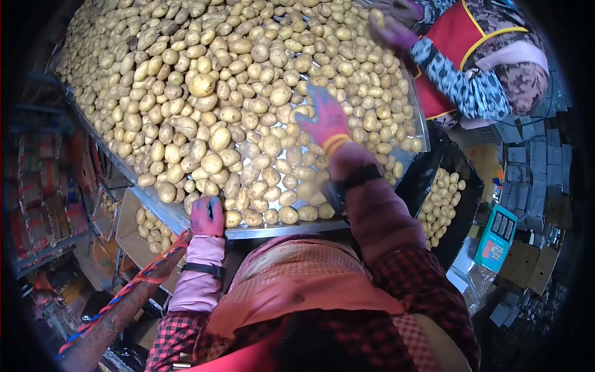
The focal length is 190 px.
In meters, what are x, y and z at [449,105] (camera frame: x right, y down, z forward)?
(0.486, -0.264, 0.404)

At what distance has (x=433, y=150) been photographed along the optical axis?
0.51 m

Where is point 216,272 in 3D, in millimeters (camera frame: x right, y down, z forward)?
(-180, 191, 387)

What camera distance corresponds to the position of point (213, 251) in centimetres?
39.1

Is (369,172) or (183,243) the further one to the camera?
(183,243)

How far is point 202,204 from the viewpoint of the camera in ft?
1.36

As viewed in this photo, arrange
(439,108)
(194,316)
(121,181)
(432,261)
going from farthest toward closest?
(121,181), (439,108), (194,316), (432,261)

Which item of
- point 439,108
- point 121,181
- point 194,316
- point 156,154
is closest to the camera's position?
point 194,316

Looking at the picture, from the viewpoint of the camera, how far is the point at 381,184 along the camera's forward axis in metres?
0.31

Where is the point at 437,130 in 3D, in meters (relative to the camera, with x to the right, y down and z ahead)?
(0.496, -0.205, 0.500)

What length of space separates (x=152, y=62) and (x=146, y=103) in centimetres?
10.1

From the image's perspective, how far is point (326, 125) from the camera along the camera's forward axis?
0.38 meters

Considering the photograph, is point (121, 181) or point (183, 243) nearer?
point (183, 243)

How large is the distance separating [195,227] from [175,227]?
113 mm

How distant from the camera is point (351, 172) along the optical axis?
34.7 centimetres

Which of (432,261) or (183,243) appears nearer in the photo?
(432,261)

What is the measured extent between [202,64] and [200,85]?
68 millimetres

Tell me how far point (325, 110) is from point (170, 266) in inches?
17.74

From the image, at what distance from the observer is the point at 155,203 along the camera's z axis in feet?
1.46

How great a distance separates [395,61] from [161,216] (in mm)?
847

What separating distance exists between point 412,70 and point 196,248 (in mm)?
807

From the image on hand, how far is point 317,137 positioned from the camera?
0.39 m

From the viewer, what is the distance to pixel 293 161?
0.49 metres
